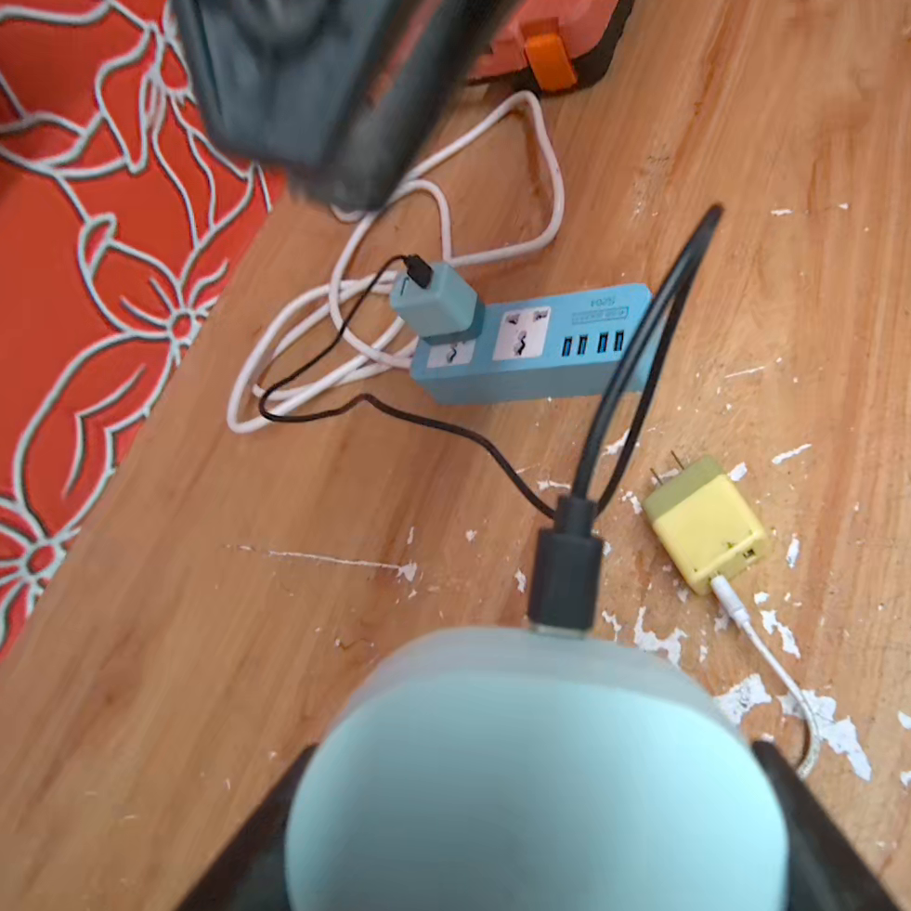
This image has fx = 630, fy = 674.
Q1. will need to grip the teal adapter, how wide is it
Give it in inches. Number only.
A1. 2.1

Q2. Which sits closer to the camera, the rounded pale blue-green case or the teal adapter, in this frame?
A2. rounded pale blue-green case

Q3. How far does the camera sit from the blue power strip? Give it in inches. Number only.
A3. 14.4

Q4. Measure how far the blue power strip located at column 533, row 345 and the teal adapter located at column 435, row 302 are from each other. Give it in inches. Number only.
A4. 2.4

